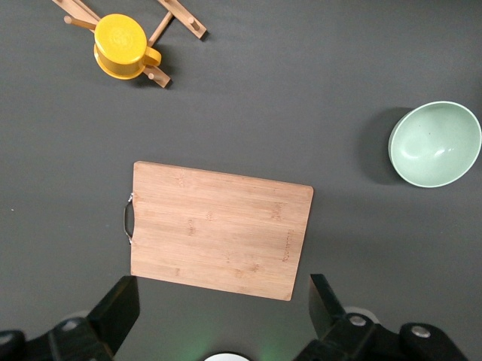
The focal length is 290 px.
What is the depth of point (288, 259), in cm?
55.9
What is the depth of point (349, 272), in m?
0.57
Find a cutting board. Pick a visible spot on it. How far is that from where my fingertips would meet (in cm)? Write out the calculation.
Where the fingertips would meet: at (224, 293), depth ~ 16.4 cm
Cutting board: at (216, 231), depth ~ 55.5 cm
Forward = object depth - fingertip depth = 55.5 - 16.4 = 39.1 cm
Right of the fingertips ~ -4.0 cm
Down from the fingertips ~ 2.8 cm
Distance = sqrt(forward**2 + right**2 + down**2) = sqrt(39.1**2 + (-4.0)**2 + 2.8**2) = 39.4 cm
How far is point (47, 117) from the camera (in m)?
0.54
